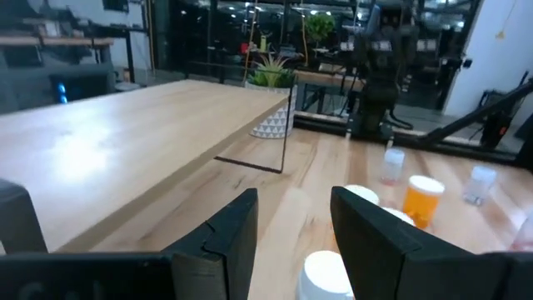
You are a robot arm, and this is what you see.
(1) How far are the potted plant at <271, 79> and the bottle at <481, 180> from each other?
Solution: Roughly 0.461 m.
(2) the potted plant at <271, 79> vs the bottle at <481, 180>, which is further away
Solution: The potted plant is the farther one.
(3) Report the depth value at the white cap at <422, 183>.
Solution: It's about 0.372 m away.
